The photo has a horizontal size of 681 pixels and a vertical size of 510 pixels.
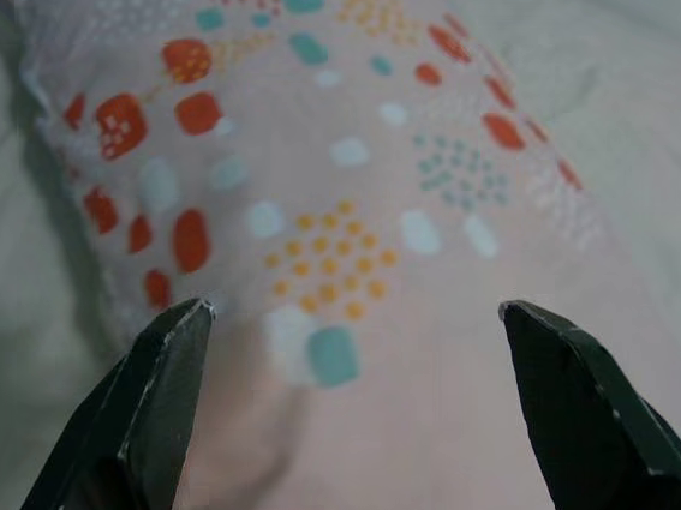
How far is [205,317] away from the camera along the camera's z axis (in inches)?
4.36

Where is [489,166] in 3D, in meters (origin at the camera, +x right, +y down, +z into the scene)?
(0.083, -0.050, 0.275)

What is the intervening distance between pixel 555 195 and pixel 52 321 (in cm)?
34.1

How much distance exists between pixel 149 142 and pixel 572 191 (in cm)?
25.4

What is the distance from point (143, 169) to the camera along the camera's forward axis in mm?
260

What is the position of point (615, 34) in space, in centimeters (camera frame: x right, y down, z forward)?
(42.5, -34.3, 75.7)

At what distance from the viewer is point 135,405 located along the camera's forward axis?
0.07m

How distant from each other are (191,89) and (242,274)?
120 millimetres

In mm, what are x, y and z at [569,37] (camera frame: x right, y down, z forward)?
(324, -308, 691)

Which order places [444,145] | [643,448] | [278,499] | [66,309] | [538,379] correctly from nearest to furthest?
[643,448]
[538,379]
[278,499]
[444,145]
[66,309]

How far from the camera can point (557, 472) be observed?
8.7 cm

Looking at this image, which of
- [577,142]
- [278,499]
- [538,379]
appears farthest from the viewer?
[577,142]

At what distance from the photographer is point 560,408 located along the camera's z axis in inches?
3.44

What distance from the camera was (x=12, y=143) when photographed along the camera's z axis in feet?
1.27

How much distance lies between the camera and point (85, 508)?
6.3 cm

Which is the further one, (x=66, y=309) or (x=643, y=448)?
(x=66, y=309)

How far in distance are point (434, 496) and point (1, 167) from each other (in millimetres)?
393

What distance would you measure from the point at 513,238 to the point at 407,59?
0.13 meters

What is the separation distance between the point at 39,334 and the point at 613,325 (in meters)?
0.36

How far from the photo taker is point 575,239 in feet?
0.93

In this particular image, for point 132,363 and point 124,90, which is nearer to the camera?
point 132,363

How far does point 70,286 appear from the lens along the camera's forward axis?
0.34 metres

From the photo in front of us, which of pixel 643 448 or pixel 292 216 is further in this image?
pixel 292 216
